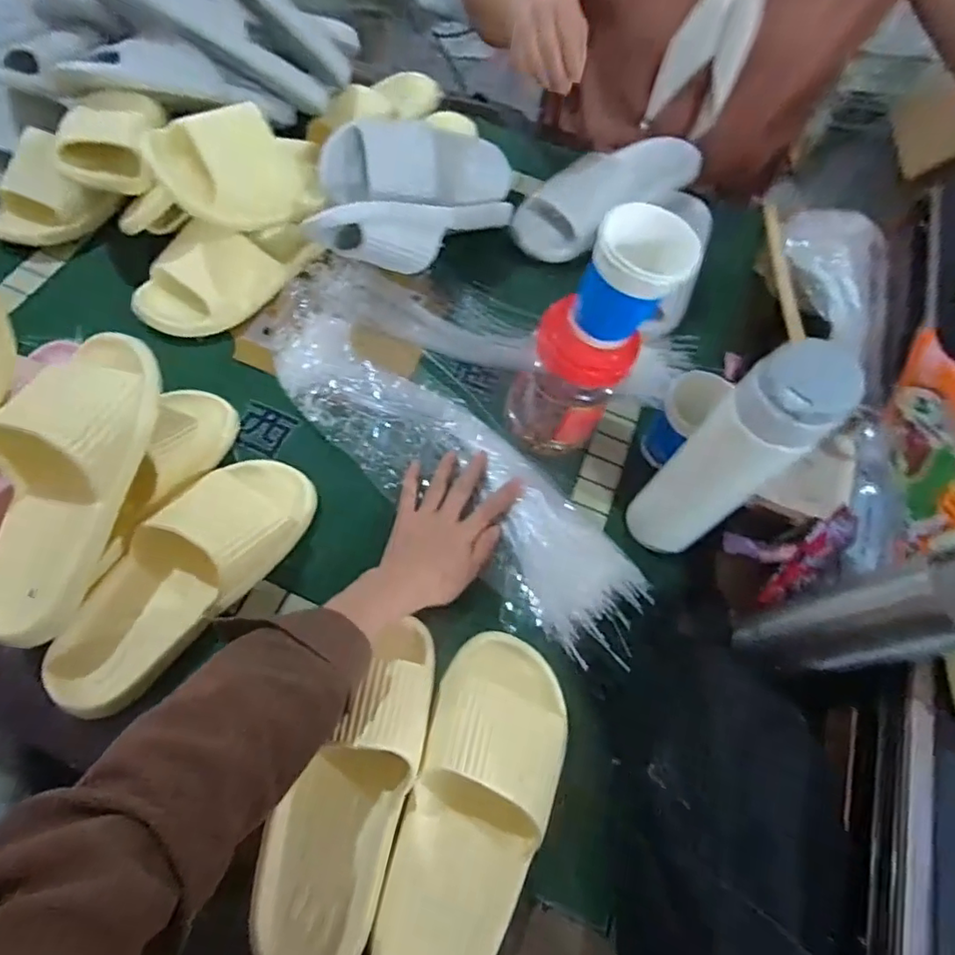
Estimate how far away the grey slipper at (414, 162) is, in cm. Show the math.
Opposite edges: (317, 168), (511, 169)
True size across the line of sight ~ 23.1 cm
Size in the image = sqrt((511 - 317)**2 + (169 - 168)**2) = 194 px
Focal length ~ 570 px
Distance from the camera = focal length * true size / size in the image = 570 * 23.1 / 194 = 67.9 cm
